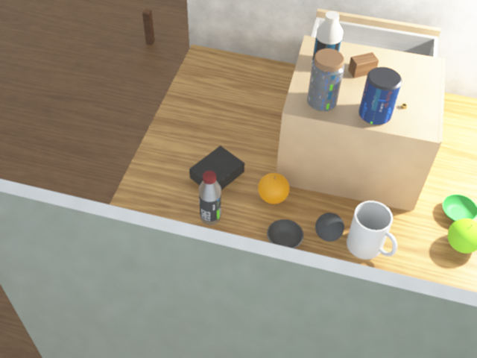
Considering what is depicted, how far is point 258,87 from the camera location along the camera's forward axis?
1762 mm

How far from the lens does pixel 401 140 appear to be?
1.316 meters

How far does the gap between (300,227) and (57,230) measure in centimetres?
68.7

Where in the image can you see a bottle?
[209, 199]

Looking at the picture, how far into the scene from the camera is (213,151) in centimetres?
154.7

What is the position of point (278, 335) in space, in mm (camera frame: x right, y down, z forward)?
(62, 242, 925)

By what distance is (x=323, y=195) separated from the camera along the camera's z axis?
4.959ft

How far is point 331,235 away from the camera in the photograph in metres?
1.377

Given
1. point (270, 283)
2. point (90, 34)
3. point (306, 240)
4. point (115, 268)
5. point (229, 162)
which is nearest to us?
point (270, 283)

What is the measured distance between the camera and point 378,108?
4.205 feet

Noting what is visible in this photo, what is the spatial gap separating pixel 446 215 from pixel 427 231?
6.3cm

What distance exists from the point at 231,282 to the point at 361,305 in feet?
0.589

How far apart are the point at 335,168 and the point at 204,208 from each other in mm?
327

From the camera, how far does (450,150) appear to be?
1618mm

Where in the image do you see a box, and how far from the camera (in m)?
[220, 165], 1.518 m

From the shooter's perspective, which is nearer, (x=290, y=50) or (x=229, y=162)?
(x=229, y=162)

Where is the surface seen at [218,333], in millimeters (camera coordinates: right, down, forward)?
(-33, 251, 975)

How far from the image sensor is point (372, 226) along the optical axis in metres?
1.422

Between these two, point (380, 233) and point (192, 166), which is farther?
point (192, 166)
